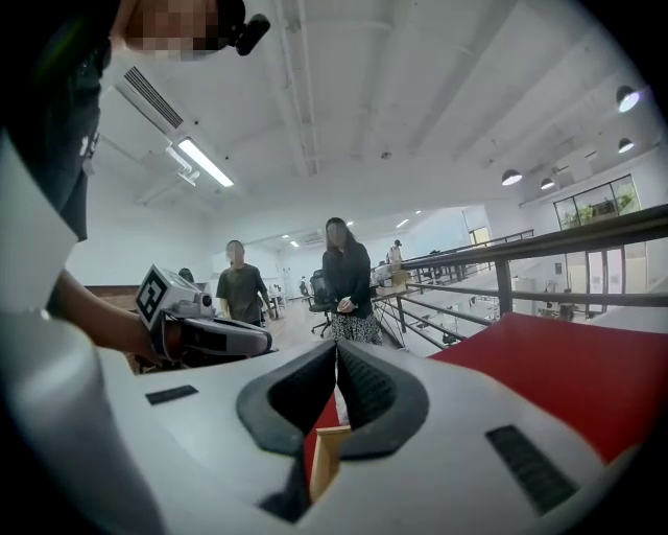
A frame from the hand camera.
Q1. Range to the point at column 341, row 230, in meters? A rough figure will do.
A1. 1.42m

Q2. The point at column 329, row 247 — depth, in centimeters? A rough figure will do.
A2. 148cm

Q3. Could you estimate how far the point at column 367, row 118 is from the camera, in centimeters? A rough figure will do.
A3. 236cm

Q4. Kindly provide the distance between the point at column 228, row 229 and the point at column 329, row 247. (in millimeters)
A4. 3642mm

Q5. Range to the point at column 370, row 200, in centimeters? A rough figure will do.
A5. 379cm

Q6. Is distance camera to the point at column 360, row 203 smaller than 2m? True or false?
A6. false

